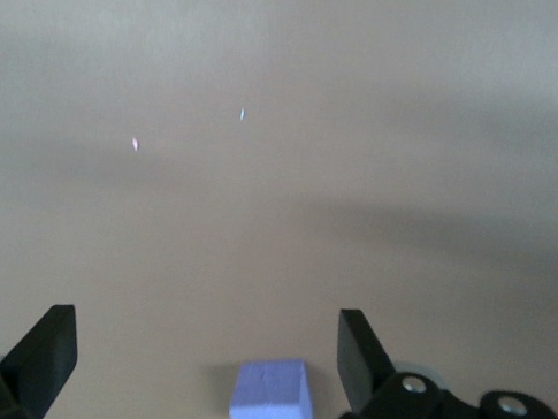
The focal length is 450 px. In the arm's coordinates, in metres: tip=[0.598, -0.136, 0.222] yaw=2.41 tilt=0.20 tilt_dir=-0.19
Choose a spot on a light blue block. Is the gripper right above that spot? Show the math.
Light blue block: pixel (272, 402)
Where the gripper would land: (268, 185)
Offset right in the picture ≈ 0.008 m
Offset up in the picture ≈ -0.173 m
Picture right, in the arm's axes = (cos(yaw), sin(yaw)) = (cos(2.41), sin(2.41)) = (-0.744, 0.668)
Picture up, in the arm's axes = (-sin(yaw), cos(yaw)) = (-0.668, -0.744)
Move = offset right × picture right + offset up × picture up = 0.008 × (-0.744, 0.668) + (-0.173) × (-0.668, -0.744) = (0.110, 0.134) m
Goal = tip + move = (0.598, -0.136) + (0.110, 0.134) = (0.708, -0.002) m
Length of the move = √(0.110² + 0.134²) = 0.173 m
Lined up (within 0.02 m)? 0.173 ≥ 0.02, so no
